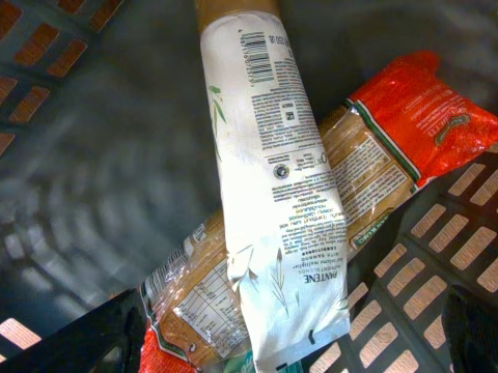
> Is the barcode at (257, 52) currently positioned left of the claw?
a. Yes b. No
a. Yes
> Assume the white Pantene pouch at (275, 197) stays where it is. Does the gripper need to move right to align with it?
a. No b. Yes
a. No
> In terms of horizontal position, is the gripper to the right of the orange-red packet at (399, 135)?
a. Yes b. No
b. No
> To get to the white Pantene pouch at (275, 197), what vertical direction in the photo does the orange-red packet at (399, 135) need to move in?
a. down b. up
a. down
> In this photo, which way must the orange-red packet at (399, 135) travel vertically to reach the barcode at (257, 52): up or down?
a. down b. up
b. up
